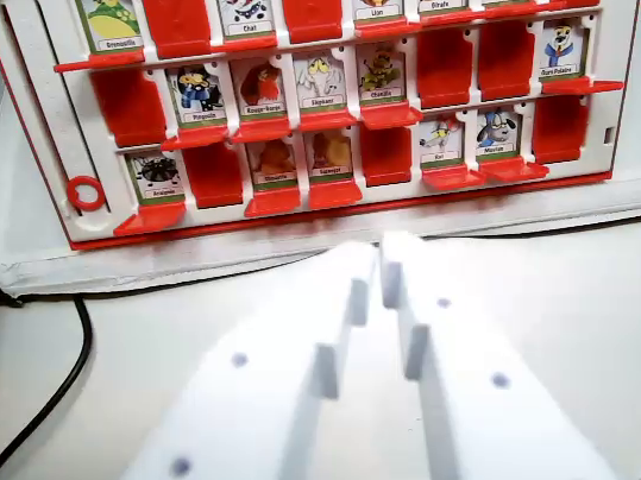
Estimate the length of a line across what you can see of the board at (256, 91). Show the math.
Physical size ≈ 31.6 cm
Edges: (10, 91), (624, 91)
Apparent size = 624 - 10 = 614 px
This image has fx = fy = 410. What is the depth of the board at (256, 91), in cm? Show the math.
Depth = focal length × physical size / apparent size = 410 × 31.6 / 614 = 21.1 cm
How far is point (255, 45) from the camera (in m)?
0.20
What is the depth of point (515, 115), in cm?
23.2
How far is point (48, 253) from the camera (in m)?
0.24
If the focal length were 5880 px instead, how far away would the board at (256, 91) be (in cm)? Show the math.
Depth = focal length × physical size / apparent size = 5880 × 31.6 / 614 = 302.6 cm
